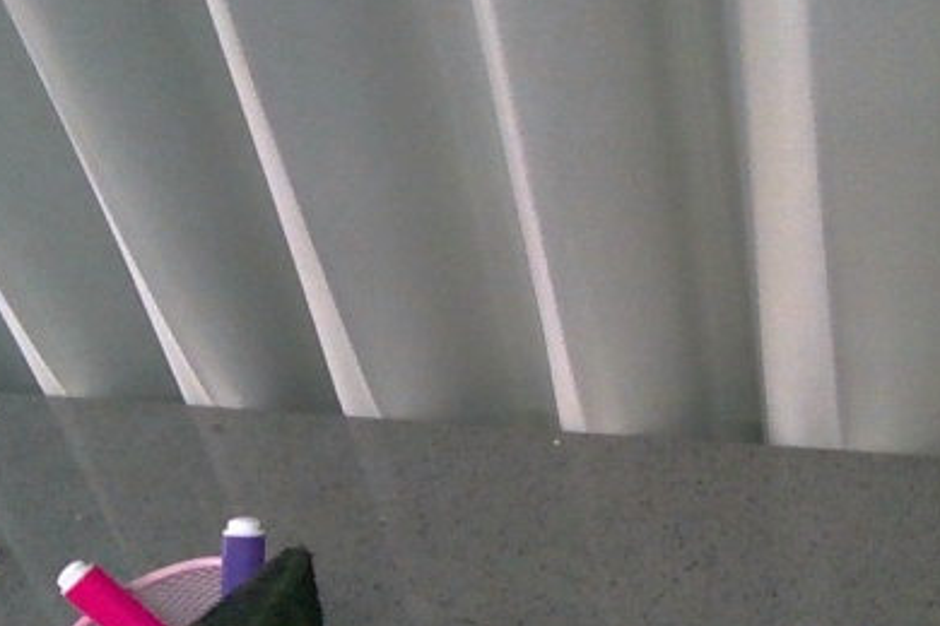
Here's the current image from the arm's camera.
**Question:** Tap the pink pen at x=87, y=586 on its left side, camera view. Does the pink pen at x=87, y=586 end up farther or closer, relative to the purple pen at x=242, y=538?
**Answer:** closer

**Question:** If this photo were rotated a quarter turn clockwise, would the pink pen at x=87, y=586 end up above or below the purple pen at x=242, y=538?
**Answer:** above

